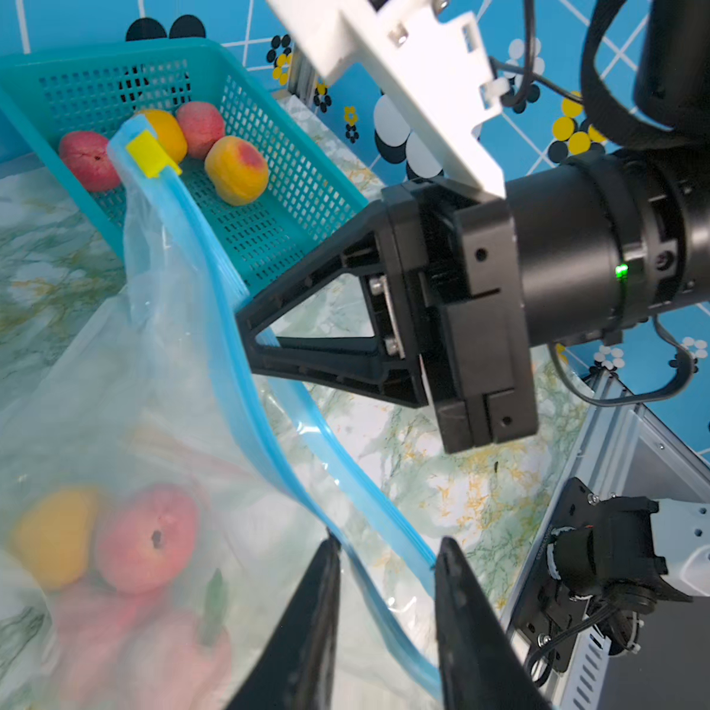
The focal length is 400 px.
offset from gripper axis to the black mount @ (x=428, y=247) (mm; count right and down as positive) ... (14, -55)
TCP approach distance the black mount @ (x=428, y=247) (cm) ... 5.7
